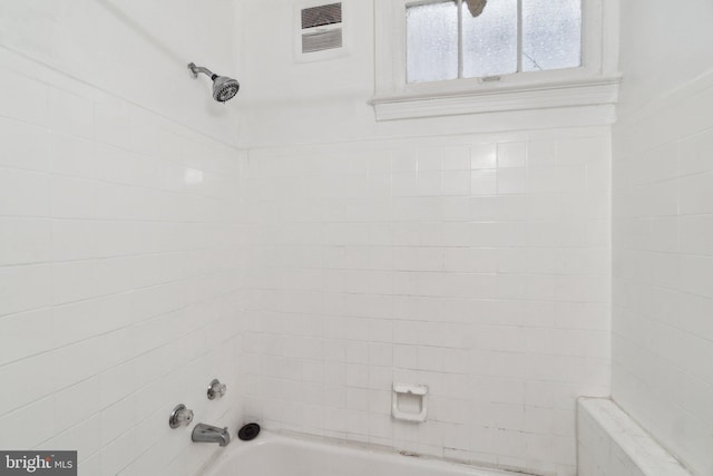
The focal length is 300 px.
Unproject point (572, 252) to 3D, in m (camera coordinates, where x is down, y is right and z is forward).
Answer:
(0.06, 0.85, 1.19)

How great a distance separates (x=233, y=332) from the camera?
143 centimetres

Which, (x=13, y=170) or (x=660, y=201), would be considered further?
(x=660, y=201)

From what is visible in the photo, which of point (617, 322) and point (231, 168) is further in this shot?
point (231, 168)

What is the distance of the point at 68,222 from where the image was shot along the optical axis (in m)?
0.77

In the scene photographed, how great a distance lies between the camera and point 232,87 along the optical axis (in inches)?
45.0

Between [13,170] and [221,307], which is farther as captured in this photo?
[221,307]

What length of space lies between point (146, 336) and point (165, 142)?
663 mm

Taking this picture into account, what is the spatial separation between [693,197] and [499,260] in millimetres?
574

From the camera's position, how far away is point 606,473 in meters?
1.01

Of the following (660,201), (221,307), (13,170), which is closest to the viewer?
(13,170)

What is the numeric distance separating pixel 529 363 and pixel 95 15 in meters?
1.86

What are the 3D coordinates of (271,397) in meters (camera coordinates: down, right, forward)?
(0.78, -0.42, 1.48)

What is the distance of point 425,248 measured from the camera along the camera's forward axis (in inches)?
51.6

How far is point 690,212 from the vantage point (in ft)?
2.71

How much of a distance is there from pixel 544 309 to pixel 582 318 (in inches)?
5.5

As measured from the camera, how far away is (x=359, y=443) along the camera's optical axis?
1.39m

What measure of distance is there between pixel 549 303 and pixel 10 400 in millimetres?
1633

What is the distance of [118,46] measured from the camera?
2.94 feet

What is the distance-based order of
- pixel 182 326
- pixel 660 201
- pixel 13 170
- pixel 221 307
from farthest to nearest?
pixel 221 307
pixel 182 326
pixel 660 201
pixel 13 170

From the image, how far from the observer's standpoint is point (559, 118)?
1.19m

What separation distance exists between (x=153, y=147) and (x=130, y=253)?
363 millimetres

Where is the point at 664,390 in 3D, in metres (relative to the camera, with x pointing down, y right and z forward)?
(0.46, 0.94, 0.92)
